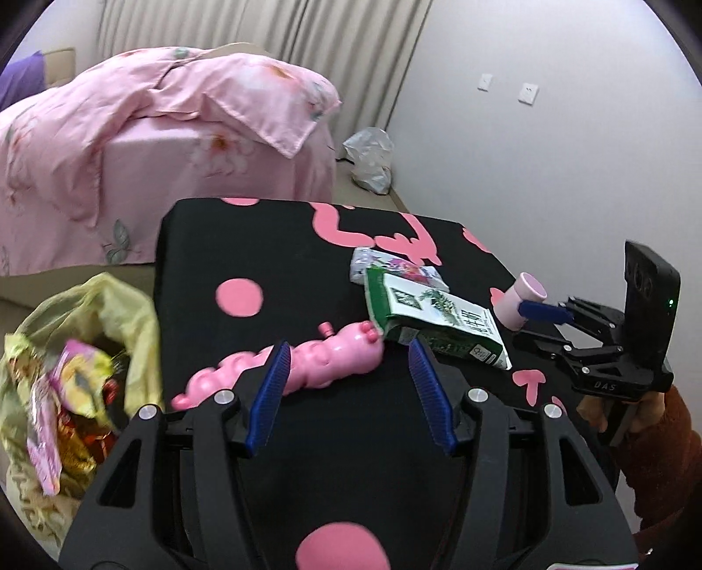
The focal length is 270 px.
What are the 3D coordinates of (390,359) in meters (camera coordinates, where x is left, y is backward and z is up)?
(-0.035, -0.216, -0.066)

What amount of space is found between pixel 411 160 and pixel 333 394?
169.9 centimetres

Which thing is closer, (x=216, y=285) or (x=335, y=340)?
(x=335, y=340)

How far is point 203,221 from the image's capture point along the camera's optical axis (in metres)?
0.267

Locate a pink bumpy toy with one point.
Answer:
(306, 364)

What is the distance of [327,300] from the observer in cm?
24.3

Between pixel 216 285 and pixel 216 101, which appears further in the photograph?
pixel 216 101

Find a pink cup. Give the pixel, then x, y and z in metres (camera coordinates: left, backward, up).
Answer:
[510, 312], at (-0.213, -0.307, -0.042)

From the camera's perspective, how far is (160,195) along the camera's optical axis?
35.5cm

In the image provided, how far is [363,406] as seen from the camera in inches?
6.94

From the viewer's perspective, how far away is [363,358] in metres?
0.177

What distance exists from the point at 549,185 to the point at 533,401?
2.540 ft

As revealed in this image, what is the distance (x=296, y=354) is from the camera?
0.165 metres

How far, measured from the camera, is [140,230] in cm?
38.4

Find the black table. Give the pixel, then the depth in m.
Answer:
[272, 262], 0.255 m

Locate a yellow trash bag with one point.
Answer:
(79, 364)

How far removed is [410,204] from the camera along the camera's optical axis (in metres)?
1.571

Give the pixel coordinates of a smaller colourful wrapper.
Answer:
(395, 267)

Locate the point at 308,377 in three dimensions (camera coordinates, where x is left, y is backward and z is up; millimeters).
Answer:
(25, -161, -61)

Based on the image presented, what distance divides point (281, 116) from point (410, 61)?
6.676ft

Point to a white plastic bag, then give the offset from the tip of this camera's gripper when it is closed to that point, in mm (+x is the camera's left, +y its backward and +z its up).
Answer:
[368,159], offset (-136, -1515, 828)

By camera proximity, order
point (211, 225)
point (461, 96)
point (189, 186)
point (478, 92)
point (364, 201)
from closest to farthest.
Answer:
point (211, 225), point (189, 186), point (478, 92), point (461, 96), point (364, 201)

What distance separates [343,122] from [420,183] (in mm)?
932
